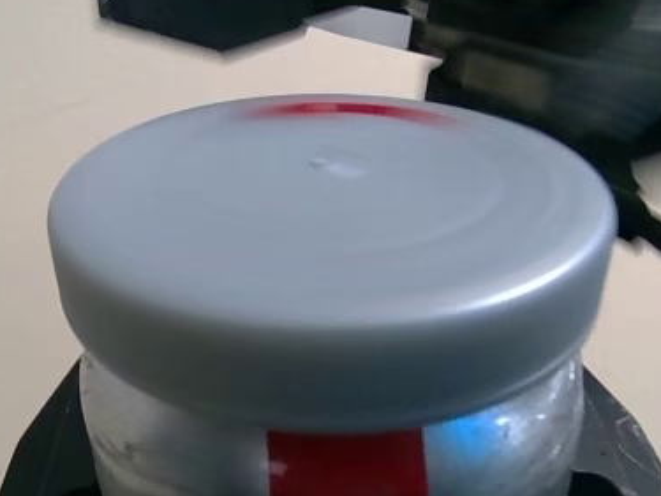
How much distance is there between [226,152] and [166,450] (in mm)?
36

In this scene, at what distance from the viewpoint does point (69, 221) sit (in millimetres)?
71

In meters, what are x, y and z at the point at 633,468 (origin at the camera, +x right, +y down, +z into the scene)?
(0.035, 0.025, 0.082)

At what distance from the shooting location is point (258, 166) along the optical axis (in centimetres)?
8.2

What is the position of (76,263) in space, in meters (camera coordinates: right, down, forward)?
(-0.025, 0.002, 0.066)

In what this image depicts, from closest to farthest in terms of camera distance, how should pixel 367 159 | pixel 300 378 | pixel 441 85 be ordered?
pixel 300 378 → pixel 367 159 → pixel 441 85

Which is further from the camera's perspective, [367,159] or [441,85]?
[441,85]

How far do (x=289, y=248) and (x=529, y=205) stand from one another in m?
0.026

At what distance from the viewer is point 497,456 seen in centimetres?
7.1

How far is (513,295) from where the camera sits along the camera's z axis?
0.064 metres

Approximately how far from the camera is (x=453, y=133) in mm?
91

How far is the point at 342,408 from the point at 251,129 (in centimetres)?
4.3

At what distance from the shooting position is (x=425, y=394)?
0.064 meters

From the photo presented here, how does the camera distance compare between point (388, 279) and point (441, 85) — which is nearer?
point (388, 279)

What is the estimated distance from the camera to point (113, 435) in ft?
0.237

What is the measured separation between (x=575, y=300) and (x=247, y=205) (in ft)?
0.111

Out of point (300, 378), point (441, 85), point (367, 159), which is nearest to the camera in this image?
point (300, 378)

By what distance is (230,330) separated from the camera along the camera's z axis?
0.059 meters

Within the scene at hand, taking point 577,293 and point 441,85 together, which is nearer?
point 577,293

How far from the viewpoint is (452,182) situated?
8.0cm

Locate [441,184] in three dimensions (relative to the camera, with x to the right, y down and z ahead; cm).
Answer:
(1.2, -0.7, 8.0)
